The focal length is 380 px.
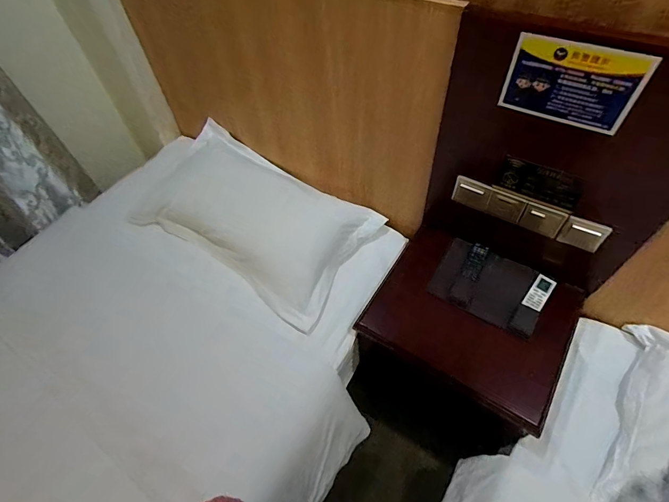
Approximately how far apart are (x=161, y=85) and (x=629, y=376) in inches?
65.76

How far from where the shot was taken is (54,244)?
3.900ft

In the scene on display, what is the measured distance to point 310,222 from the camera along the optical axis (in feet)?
3.89

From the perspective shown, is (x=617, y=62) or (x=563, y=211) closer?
(x=617, y=62)

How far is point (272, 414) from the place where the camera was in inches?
38.37

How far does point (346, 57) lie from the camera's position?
892 millimetres

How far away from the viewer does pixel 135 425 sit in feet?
3.48

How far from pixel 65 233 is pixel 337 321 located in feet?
3.00

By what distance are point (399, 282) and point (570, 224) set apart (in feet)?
1.65

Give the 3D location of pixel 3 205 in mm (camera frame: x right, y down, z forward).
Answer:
(-1117, -154, 1267)

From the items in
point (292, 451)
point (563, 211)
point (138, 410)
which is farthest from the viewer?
point (138, 410)

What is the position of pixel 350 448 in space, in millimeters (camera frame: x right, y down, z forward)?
(45, 546, 1051)

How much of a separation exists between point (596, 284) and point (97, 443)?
1411 millimetres

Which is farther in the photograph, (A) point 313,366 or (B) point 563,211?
(A) point 313,366

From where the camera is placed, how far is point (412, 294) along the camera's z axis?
1201 mm

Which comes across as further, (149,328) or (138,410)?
(149,328)

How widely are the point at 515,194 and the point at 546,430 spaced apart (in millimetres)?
578

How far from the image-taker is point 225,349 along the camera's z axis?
1.02 m

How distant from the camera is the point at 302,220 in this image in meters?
1.20

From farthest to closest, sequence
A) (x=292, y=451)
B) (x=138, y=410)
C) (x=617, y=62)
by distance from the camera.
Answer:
(x=138, y=410)
(x=292, y=451)
(x=617, y=62)

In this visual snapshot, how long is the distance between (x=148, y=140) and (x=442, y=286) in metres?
1.19

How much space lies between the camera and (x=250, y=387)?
39.12 inches

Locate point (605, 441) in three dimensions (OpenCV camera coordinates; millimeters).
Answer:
(632, 444, 885)
